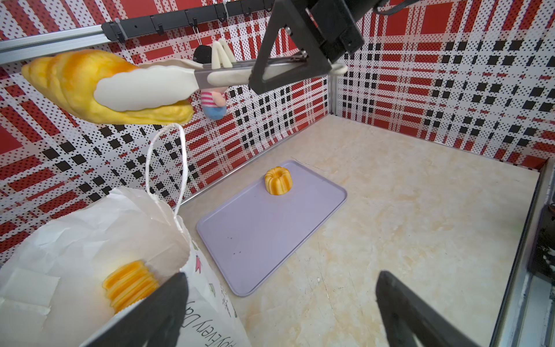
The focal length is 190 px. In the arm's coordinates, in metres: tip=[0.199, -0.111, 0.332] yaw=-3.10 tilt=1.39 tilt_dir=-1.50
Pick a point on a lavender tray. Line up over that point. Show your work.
Lavender tray: pixel (255, 230)
Spot straight below the gripper: below the image
Gap right in the image ≈ -0.121 m
Gap up in the image ≈ 0.277 m
Image right, in the arm's axes = (cos(yaw), sin(yaw)) = (cos(-3.10), sin(-3.10)) = (-0.999, -0.042)
Image up, in the arm's axes = (-sin(yaw), cos(yaw)) = (0.042, -0.999)
Move = gap right × image right + gap up × image up = -0.121 × (-0.999, -0.042) + 0.277 × (0.042, -0.999) = (0.133, -0.272) m
Target = tip + move = (0.199, -0.111) + (0.133, -0.272) = (0.332, -0.383) m
Length of the move = √(0.133² + (-0.272)²) = 0.303 m
Lined up before moving (within 0.02 m)? 0.303 ≥ 0.02, so no
